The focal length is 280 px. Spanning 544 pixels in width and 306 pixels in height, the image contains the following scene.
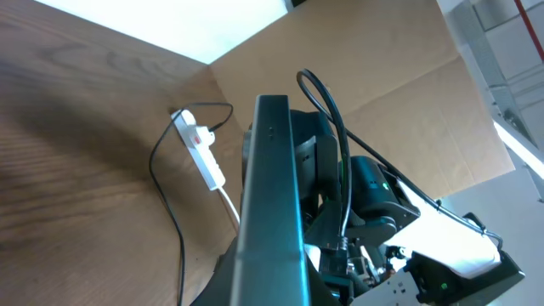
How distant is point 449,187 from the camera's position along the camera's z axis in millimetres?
905

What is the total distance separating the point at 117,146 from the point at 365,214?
409mm

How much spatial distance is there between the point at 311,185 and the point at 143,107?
18.53 inches

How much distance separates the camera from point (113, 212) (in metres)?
0.394

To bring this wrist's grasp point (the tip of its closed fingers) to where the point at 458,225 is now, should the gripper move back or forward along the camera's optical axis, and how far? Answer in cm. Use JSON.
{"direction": "forward", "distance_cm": 21.6}

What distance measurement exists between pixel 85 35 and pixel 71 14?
0.040 meters

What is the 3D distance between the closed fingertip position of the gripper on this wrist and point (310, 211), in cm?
16.1

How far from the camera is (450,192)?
906mm

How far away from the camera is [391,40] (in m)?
0.894

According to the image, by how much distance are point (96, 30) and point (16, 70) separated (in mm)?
233

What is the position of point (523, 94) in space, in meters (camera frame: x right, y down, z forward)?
(2.375, -0.559, 2.609)

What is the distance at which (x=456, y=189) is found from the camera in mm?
901

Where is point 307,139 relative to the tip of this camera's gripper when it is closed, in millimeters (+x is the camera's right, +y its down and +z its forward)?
(26, -44, 114)

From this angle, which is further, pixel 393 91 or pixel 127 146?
pixel 393 91

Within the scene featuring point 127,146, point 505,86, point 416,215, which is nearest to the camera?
point 416,215

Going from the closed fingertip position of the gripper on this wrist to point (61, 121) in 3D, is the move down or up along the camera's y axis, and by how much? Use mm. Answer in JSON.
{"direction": "up", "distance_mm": 79}

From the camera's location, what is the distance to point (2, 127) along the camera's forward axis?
313 millimetres

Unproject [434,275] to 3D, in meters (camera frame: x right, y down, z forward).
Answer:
(0.231, 0.177, 0.395)

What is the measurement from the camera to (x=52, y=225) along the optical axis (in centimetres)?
31.3

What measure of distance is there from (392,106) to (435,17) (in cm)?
29.8

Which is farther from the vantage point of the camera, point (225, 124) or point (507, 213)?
point (507, 213)

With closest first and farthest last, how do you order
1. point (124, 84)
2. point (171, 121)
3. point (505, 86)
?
point (124, 84)
point (171, 121)
point (505, 86)

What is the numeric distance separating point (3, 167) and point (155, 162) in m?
0.243

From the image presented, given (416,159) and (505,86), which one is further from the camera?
(505,86)

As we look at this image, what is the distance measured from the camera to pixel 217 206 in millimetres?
664

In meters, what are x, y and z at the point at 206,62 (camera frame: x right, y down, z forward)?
(-0.254, -0.343, 1.041)

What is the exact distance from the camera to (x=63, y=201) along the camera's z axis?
33.6cm
